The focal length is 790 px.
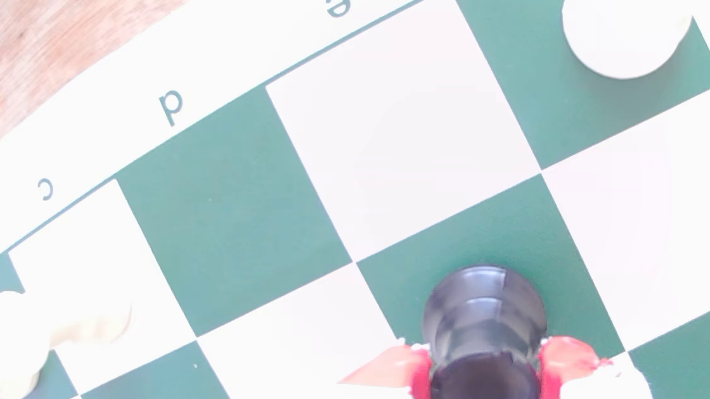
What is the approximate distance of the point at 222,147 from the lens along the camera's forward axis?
0.483 ft

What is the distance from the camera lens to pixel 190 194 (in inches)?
5.90

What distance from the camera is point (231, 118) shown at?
146 mm

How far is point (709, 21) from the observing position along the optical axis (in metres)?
0.13

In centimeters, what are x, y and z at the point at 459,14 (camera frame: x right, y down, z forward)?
(1.8, -3.3, 13.5)

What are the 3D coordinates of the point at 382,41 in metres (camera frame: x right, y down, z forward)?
(0.005, -0.028, 0.138)

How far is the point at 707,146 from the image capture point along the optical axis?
129 mm

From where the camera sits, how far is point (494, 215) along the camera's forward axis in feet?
0.45

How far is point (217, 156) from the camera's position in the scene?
14.8 centimetres

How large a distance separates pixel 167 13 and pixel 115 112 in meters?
0.02

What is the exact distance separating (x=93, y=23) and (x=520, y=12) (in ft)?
0.28

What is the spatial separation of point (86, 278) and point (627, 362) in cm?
11.2

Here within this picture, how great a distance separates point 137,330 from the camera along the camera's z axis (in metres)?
0.16

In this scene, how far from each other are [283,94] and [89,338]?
6.3 cm

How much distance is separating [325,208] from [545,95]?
45mm

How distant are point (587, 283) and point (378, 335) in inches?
1.58

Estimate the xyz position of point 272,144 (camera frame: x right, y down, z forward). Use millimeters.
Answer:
(-16, -10, 145)

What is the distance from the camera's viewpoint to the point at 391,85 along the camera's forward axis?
13.9 centimetres
